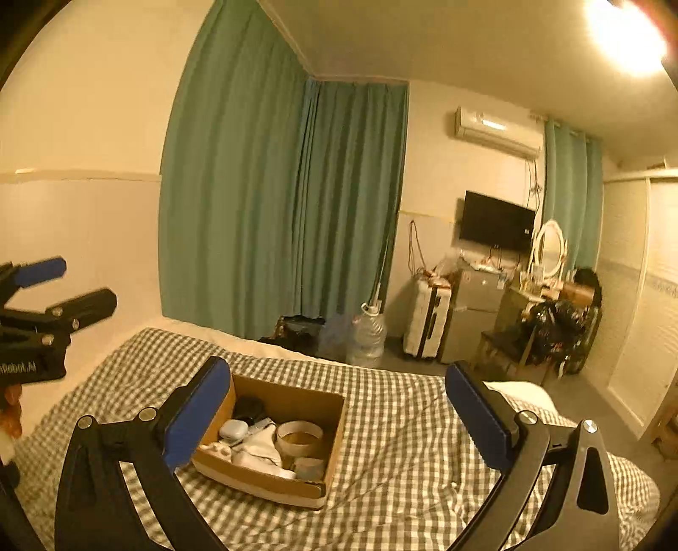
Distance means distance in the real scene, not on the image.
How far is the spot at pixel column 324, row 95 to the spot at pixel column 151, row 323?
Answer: approximately 2441 millimetres
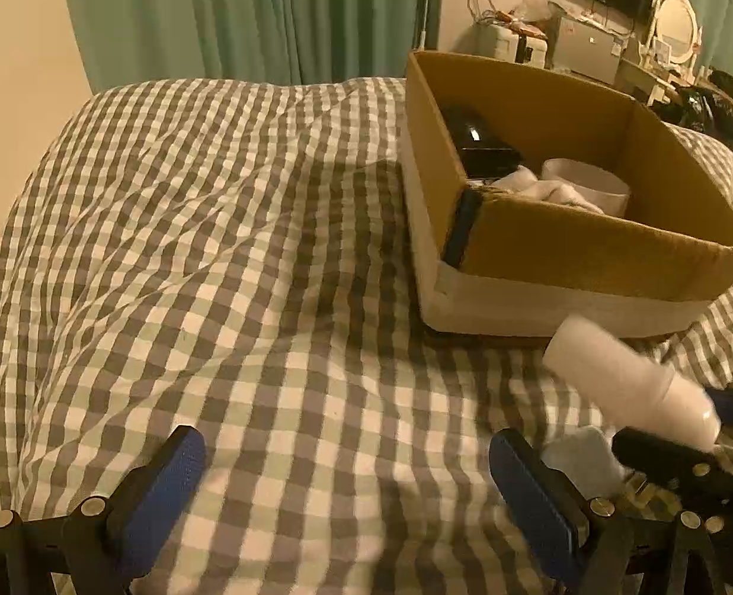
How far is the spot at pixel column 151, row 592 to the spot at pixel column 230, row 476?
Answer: approximately 49 millimetres
